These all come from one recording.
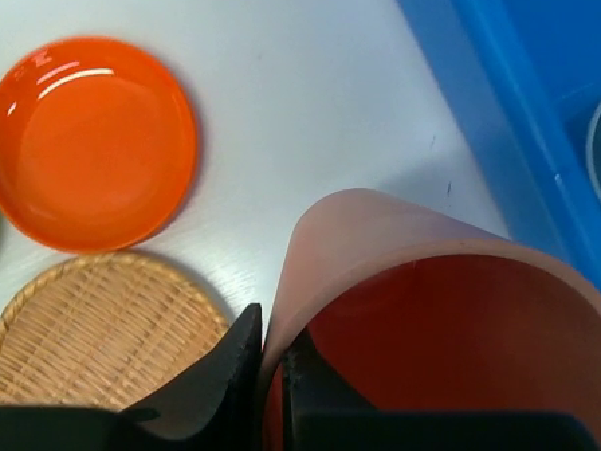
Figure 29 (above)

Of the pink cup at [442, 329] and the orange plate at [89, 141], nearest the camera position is the pink cup.
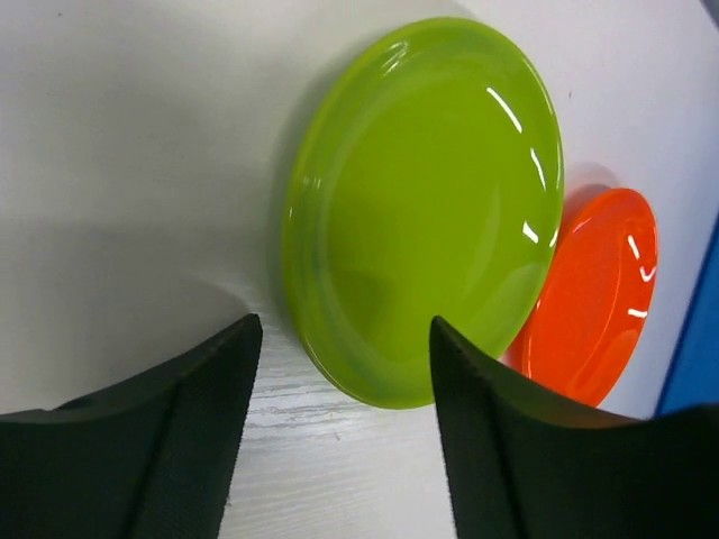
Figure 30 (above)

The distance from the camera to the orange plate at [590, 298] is 28 cm.
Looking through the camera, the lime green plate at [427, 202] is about 18 cm away.
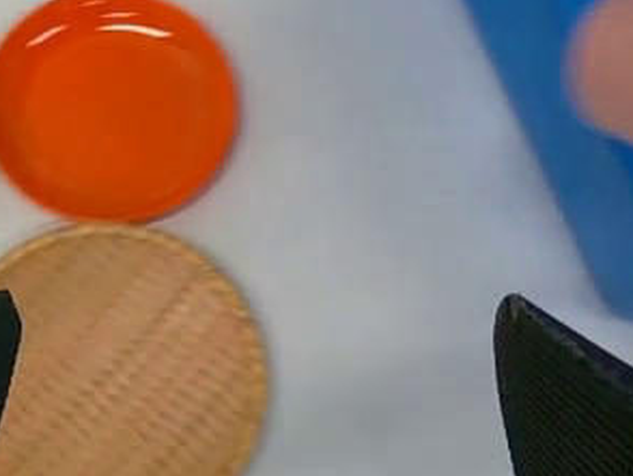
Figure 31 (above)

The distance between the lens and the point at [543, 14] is 44 cm.
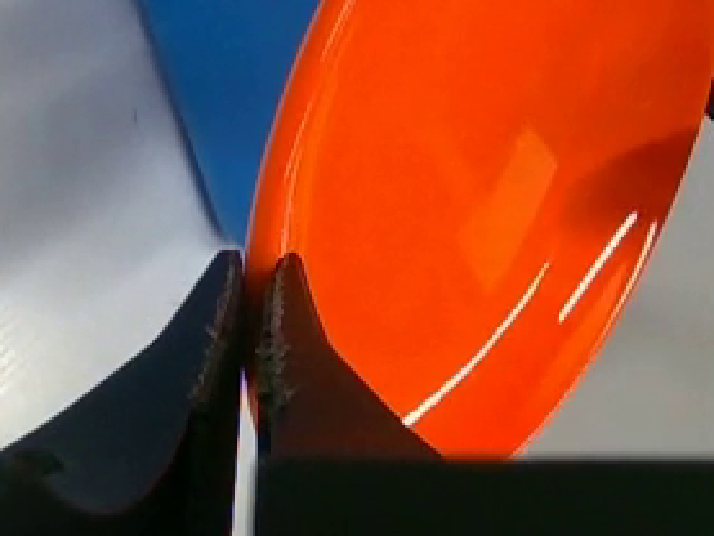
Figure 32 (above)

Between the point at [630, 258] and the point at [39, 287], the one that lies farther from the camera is the point at [39, 287].
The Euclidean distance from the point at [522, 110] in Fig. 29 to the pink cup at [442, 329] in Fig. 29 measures 11 cm.
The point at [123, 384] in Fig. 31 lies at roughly 46 cm from the camera.
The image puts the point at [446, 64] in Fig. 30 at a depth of 16 cm.
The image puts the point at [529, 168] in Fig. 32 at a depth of 23 cm.
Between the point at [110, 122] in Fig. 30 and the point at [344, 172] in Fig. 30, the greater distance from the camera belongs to the point at [344, 172] in Fig. 30.
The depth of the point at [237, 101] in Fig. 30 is 13 cm.
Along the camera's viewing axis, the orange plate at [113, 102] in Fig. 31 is 51 cm out.
